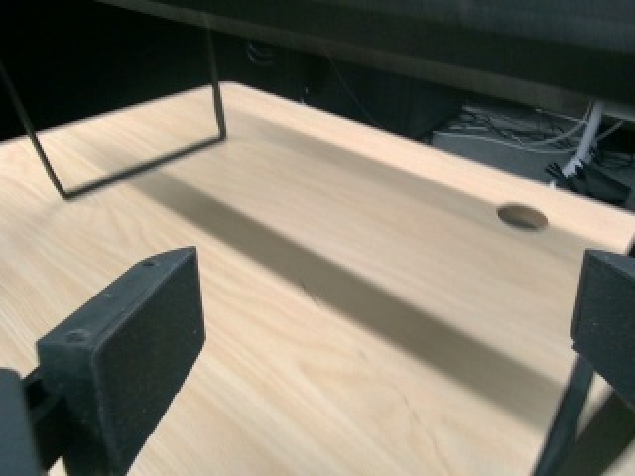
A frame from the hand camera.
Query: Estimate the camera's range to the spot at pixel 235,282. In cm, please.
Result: 30.9 cm.
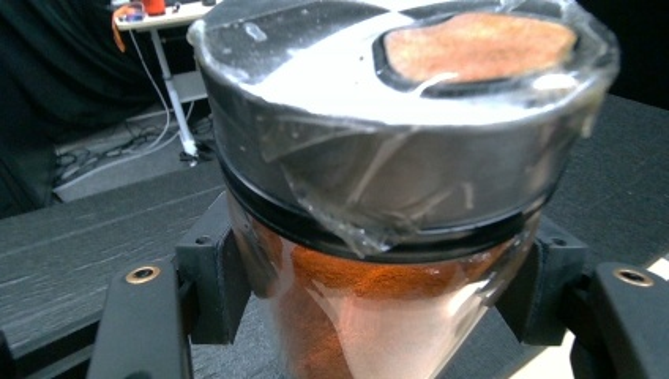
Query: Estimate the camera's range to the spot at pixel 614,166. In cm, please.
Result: 58.0 cm.
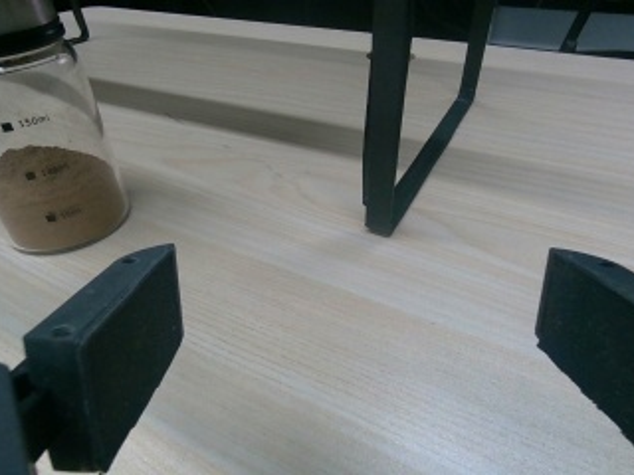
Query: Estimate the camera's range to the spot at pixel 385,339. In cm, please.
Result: 13.1 cm.
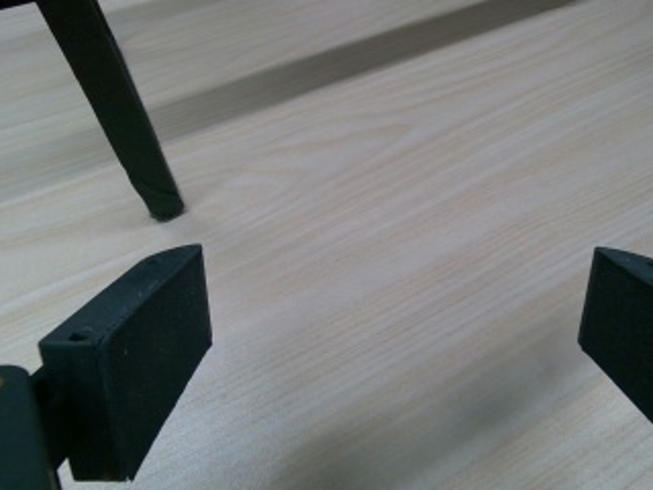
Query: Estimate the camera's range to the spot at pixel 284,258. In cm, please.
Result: 22.0 cm.
